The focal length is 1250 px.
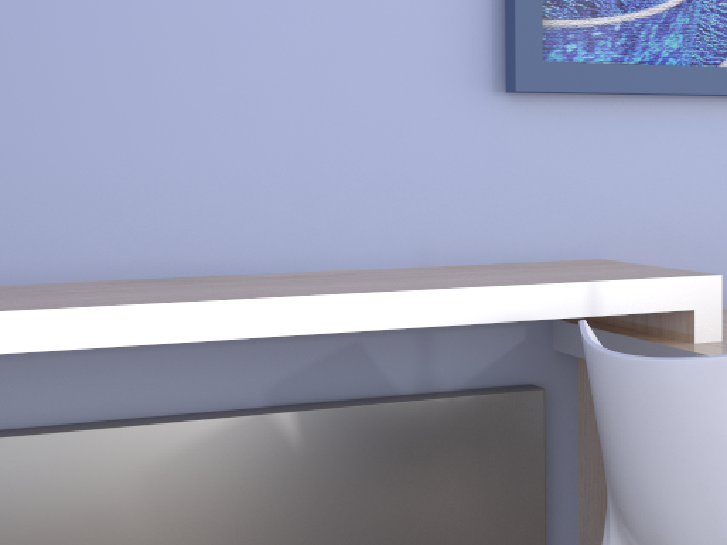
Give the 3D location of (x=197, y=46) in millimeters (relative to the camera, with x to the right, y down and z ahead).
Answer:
(-308, -423, 2379)

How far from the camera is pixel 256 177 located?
7.97 feet

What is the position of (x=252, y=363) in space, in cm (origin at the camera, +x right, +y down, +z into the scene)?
(-21, 17, 246)

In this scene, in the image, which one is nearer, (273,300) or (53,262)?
(273,300)

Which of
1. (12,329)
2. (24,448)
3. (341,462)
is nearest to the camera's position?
(12,329)

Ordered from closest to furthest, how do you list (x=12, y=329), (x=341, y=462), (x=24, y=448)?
(x=12, y=329)
(x=24, y=448)
(x=341, y=462)

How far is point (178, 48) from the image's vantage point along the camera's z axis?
237 cm

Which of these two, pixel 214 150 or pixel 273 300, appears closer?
pixel 273 300

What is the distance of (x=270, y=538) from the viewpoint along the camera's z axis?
94.8 inches

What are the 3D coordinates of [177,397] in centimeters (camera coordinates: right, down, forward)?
(-35, 23, 242)

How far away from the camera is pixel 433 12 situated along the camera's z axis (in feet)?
8.25

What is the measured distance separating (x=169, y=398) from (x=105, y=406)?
0.11 metres

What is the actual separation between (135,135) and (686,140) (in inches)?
46.7

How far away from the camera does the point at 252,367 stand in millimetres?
2455

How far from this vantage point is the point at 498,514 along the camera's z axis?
2.55 m

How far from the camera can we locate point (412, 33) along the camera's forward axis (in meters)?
2.50

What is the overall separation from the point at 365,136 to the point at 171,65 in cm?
39

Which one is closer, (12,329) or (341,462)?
(12,329)

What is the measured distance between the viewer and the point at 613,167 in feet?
8.73

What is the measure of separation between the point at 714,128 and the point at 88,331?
150 cm

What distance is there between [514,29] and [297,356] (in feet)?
2.56

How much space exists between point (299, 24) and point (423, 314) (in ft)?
2.29

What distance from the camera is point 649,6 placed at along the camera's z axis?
8.48 ft
